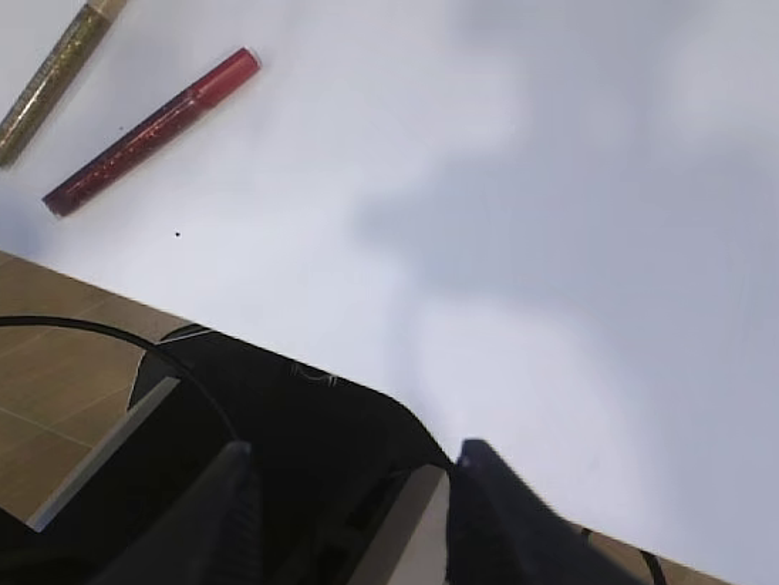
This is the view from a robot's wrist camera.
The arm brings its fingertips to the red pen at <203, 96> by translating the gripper three inches left, one inch up and ten inches forward.
